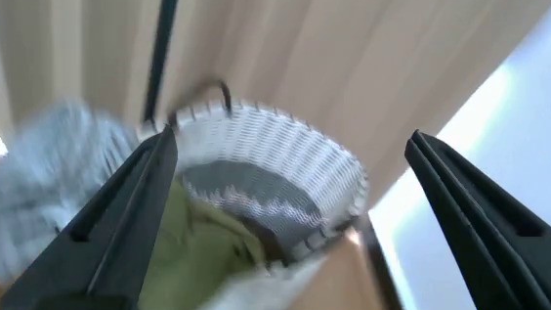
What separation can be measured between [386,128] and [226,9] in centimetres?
55.2

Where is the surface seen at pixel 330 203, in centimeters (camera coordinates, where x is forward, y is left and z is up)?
(70.5, -12.1, -10.8)

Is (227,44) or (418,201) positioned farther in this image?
(418,201)

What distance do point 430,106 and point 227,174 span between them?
0.576 metres

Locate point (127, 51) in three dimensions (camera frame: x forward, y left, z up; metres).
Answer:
(0.711, 0.331, 0.232)

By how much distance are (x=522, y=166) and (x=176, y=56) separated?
0.806 m

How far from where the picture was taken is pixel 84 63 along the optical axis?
73.3cm

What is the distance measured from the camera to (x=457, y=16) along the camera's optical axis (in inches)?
29.55

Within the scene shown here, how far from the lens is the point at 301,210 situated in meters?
0.753

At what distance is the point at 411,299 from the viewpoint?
882 mm

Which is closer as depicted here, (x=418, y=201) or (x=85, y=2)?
(x=85, y=2)

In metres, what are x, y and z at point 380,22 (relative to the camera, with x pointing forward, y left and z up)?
(0.765, -0.251, 0.316)

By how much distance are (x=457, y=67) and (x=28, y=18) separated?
38.36 inches

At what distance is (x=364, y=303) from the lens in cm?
90.5

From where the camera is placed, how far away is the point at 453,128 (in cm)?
88.7

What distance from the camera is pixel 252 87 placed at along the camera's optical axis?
2.699 feet

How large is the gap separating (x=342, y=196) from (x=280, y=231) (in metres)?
0.197

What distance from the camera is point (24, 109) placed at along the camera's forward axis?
77.7cm

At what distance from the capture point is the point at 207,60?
29.57 inches

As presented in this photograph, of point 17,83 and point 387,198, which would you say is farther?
point 387,198

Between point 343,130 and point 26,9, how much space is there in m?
0.809
